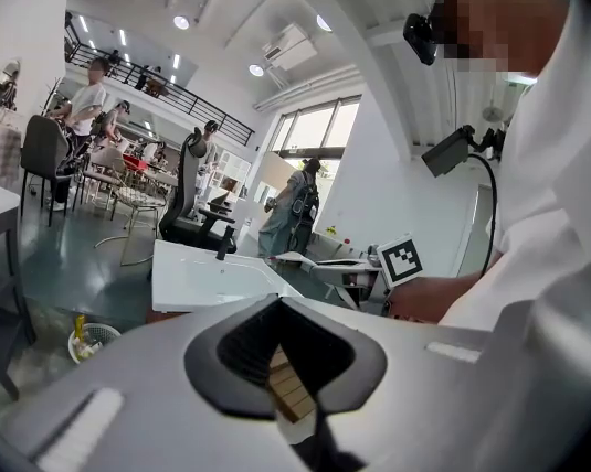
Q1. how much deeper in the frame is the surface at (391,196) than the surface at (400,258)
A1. Approximately 2.28 m.

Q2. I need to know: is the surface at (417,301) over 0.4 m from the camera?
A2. No.

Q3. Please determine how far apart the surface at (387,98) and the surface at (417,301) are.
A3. Approximately 2.11 m.

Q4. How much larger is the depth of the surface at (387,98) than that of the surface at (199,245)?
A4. Approximately 0.40 m.

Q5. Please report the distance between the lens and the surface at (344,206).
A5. Approximately 3.06 m.

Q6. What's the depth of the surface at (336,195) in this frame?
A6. Approximately 3.18 m.

